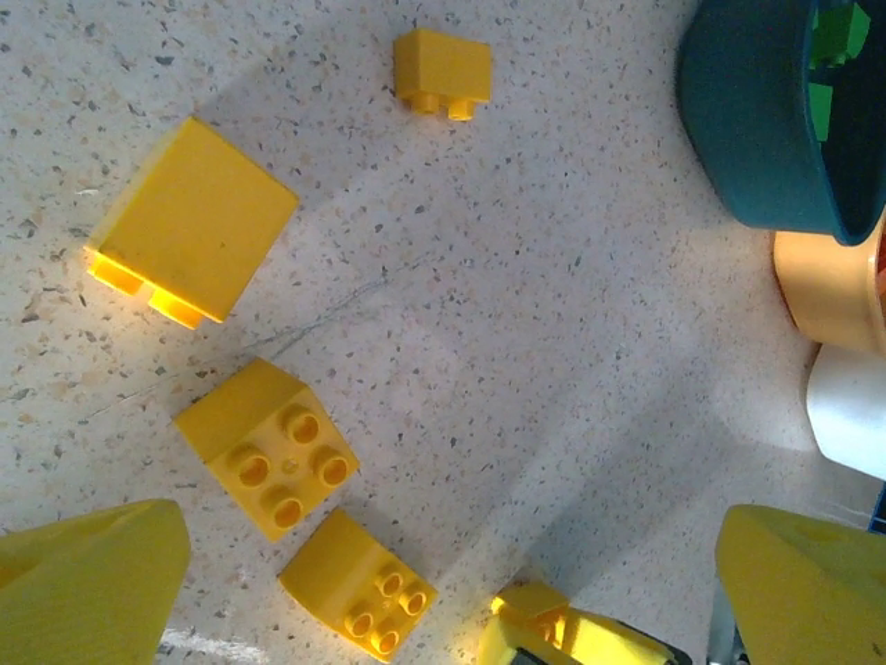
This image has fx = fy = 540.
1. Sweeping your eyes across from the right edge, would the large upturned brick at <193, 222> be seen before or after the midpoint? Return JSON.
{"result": "after"}
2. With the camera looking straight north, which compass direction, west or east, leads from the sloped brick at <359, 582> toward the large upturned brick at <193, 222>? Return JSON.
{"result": "west"}
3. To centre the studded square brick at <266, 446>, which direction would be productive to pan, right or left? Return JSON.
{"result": "left"}
